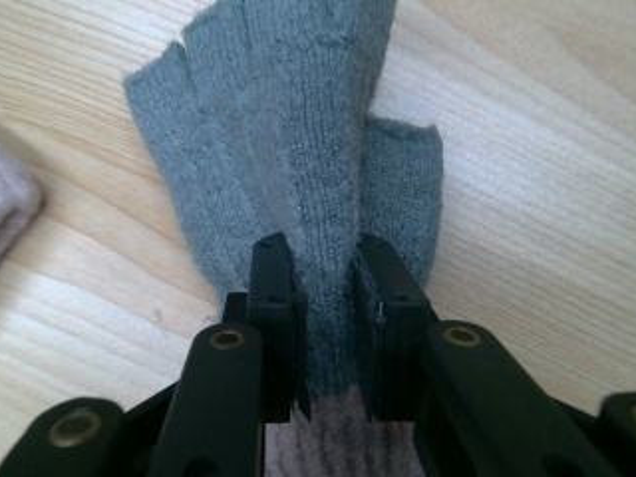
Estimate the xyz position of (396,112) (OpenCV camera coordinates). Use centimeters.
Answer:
(2.4, -3.9, 13.6)

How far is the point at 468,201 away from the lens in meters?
0.136

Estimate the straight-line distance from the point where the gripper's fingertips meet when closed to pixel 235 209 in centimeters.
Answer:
2.7

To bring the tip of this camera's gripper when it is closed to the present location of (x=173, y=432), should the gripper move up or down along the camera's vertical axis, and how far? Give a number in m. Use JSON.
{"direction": "down", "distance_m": 0.017}

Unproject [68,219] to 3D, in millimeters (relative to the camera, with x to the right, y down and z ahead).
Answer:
(-84, -6, 138)

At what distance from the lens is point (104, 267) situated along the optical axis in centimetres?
13.7

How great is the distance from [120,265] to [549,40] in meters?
0.154

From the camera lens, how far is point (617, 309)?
5.26 inches

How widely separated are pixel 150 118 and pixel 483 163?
0.102 metres

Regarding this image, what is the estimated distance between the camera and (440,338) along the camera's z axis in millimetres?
71

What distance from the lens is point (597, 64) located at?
13.9 centimetres

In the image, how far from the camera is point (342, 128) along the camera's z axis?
9.2 centimetres

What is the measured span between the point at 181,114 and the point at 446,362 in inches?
3.88

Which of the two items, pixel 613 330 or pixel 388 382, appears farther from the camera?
pixel 613 330

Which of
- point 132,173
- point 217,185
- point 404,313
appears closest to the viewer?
point 404,313

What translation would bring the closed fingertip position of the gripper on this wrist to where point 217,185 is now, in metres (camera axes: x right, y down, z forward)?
(-0.028, -0.021, 0.006)

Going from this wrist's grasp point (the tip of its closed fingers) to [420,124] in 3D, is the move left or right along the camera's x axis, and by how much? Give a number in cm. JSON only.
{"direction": "right", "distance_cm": 3.1}

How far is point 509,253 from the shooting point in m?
0.135

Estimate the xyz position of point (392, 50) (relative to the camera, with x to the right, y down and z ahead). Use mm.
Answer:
(24, -60, 140)

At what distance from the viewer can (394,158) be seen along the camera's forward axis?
0.389 ft

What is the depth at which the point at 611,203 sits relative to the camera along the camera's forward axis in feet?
0.446

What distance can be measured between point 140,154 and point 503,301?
124 millimetres

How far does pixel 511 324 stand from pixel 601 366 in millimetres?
28

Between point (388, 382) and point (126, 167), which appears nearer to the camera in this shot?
point (388, 382)

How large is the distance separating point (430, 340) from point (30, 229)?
13.5 cm

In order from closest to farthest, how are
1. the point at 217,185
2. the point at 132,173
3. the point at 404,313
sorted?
1. the point at 404,313
2. the point at 217,185
3. the point at 132,173
